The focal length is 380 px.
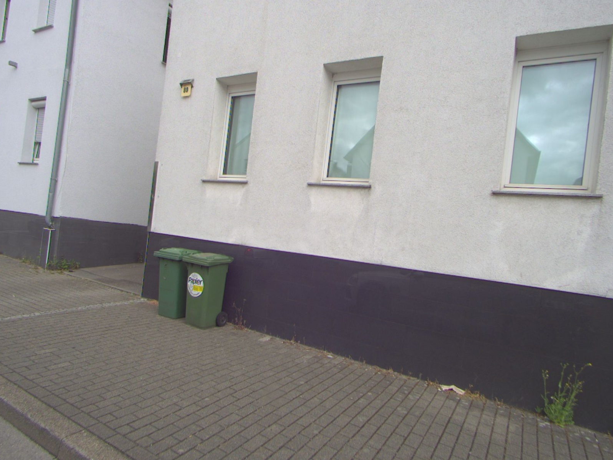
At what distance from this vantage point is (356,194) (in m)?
4.46

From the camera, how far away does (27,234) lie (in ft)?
27.2

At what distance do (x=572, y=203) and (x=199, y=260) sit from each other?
408 centimetres

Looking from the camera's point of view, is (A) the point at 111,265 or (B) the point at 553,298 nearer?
(B) the point at 553,298

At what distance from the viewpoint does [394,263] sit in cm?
419

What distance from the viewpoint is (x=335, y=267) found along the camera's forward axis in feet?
14.8

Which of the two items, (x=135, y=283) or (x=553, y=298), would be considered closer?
(x=553, y=298)

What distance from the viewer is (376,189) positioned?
14.3 ft

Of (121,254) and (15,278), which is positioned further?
(121,254)

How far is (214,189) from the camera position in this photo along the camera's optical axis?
5.57 m

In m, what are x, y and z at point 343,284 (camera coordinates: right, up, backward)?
(0.43, -0.62, -4.46)

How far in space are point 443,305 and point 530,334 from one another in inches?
31.4

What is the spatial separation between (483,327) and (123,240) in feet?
26.6

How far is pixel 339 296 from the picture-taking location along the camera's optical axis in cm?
445

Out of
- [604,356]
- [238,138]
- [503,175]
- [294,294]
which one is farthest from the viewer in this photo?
[238,138]

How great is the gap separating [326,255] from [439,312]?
1.43 m

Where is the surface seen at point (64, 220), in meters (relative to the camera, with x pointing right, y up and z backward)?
(-5.01, 0.20, -7.78)

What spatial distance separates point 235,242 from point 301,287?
123 cm

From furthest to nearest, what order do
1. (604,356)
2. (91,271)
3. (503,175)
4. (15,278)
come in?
(91,271), (15,278), (503,175), (604,356)

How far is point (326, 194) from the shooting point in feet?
15.3

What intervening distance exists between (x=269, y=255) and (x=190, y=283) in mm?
1085

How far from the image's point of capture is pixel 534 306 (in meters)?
3.52

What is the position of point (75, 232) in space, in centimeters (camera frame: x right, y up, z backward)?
(-491, -5, -798)
